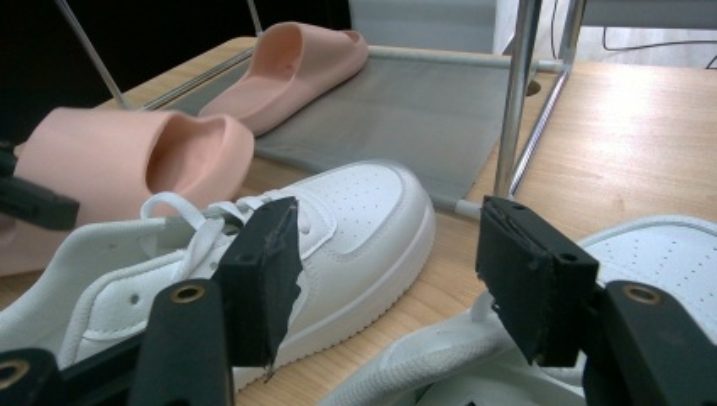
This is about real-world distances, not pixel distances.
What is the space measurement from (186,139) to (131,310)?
18.7 centimetres

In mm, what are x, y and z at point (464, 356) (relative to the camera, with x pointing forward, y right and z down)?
(95, 28, 40)

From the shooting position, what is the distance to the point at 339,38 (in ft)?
1.477

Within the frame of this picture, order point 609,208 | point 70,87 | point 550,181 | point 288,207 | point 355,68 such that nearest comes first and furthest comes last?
point 288,207 → point 609,208 → point 550,181 → point 355,68 → point 70,87

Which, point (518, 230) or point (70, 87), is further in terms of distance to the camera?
point (70, 87)

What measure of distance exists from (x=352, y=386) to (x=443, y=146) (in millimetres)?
268

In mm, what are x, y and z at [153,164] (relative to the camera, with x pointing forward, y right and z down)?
(282, -158, -29)

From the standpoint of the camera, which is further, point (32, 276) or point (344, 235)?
point (32, 276)

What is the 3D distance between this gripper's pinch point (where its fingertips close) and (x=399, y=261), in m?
0.105

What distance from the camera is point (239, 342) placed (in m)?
0.075

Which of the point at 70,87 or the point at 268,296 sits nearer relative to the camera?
the point at 268,296

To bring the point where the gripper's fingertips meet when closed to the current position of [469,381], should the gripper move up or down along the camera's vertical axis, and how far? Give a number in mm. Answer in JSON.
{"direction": "down", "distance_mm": 58}

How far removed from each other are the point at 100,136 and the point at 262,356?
0.246 m

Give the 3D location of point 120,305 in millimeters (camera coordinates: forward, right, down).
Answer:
(131, -85, 37)

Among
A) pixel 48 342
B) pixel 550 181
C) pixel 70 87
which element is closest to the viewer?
pixel 48 342

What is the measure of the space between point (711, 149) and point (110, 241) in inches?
16.21

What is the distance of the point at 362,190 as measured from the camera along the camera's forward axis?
0.221 metres

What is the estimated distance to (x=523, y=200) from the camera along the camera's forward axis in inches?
10.91

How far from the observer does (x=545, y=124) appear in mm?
335

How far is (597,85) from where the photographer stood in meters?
0.378

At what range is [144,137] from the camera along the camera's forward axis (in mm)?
252

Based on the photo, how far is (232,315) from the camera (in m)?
0.073

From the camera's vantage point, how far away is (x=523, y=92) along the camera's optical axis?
7.63 inches

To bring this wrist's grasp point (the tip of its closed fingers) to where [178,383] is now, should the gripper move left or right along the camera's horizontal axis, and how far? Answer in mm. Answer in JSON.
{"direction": "left", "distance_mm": 33}

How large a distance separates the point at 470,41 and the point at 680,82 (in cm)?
144.8

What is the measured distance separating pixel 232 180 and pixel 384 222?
0.131 metres

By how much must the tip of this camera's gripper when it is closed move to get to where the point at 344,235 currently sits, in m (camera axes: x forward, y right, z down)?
(0.083, -0.016, 0.011)
